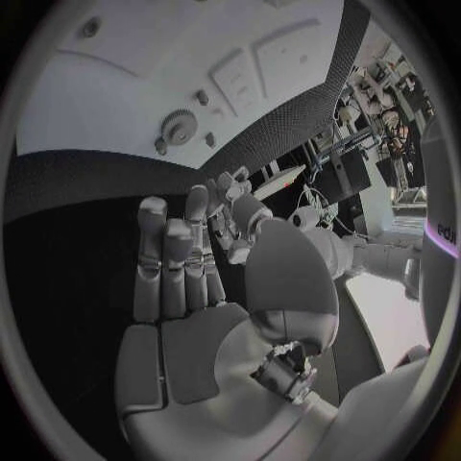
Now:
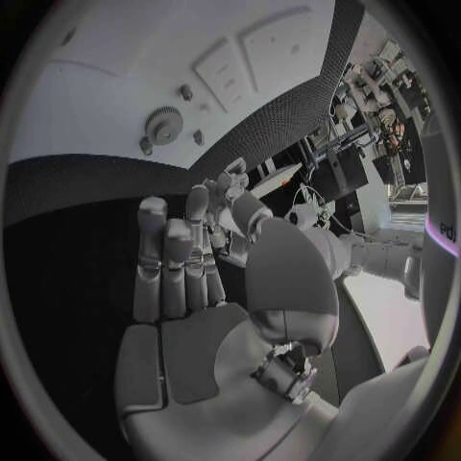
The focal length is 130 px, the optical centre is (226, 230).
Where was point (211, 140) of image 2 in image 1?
[222, 142]
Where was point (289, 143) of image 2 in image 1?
[294, 146]
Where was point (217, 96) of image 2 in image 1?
[230, 102]
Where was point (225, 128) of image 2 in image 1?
[235, 131]
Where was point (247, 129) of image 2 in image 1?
[255, 132]
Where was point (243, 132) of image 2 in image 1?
[251, 135]
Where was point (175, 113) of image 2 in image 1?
[190, 116]
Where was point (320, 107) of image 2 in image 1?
[324, 111]
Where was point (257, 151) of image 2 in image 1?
[263, 153]
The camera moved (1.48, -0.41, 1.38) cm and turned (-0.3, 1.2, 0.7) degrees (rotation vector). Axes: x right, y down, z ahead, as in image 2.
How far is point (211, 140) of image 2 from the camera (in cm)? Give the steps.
Same point in image 1: (222, 142)
Lens distortion: too large to triangulate
Depth by eye ≈ 27.9 cm
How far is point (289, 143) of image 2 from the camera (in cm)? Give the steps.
Same point in image 1: (294, 146)
Lens distortion: too large to triangulate
Depth by eye ≈ 52.4 cm
